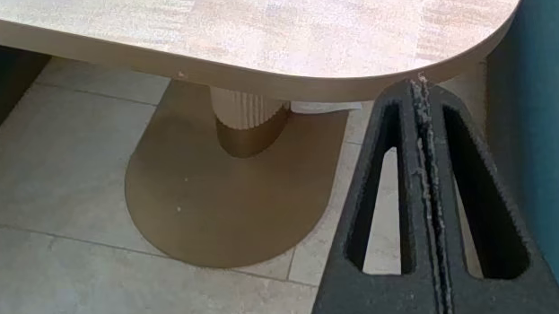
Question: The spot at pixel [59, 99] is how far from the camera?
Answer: 1190 millimetres

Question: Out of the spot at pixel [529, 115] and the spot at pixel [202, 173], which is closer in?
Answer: The spot at pixel [529, 115]

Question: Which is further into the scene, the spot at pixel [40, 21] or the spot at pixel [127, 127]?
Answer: The spot at pixel [127, 127]

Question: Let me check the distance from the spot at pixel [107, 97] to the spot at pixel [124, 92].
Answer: 33 millimetres

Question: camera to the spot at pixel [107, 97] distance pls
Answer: 1190 millimetres

